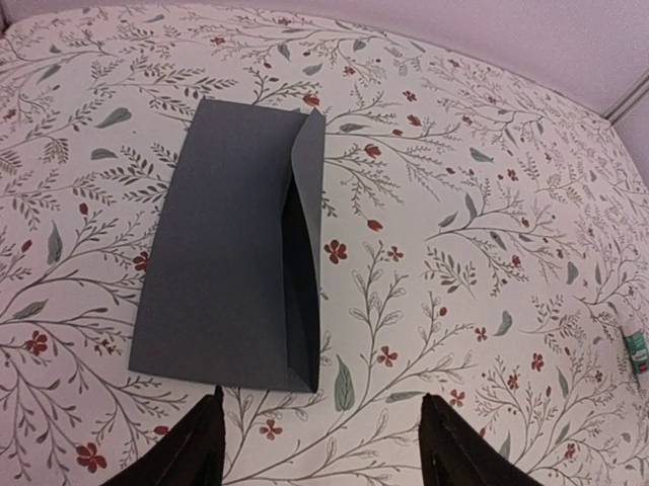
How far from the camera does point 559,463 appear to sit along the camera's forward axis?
0.203 meters

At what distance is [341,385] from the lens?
0.651 ft

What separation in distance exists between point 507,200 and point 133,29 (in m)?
0.439

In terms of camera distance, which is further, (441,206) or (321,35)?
(321,35)

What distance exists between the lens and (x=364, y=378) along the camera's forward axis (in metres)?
0.204

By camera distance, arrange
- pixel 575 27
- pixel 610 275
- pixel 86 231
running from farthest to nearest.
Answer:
1. pixel 575 27
2. pixel 610 275
3. pixel 86 231

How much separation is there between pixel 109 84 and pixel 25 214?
0.142 m

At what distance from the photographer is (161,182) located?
0.227m

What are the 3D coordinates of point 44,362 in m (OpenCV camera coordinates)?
(-0.167, 0.075, 0.153)

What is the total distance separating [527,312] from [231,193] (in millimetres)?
262

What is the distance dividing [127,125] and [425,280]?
264 mm

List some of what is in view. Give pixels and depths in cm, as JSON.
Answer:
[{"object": "grey envelope", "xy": [223, 273], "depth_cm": 21.1}]

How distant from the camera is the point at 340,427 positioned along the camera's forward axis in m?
0.186

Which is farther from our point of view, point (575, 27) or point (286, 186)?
point (575, 27)

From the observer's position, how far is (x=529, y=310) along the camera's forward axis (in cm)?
26.2

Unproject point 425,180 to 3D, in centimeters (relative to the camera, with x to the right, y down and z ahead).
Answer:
(9.1, -5.1, 29.2)

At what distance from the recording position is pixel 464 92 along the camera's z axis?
1.266ft

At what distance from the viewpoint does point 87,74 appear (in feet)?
0.829
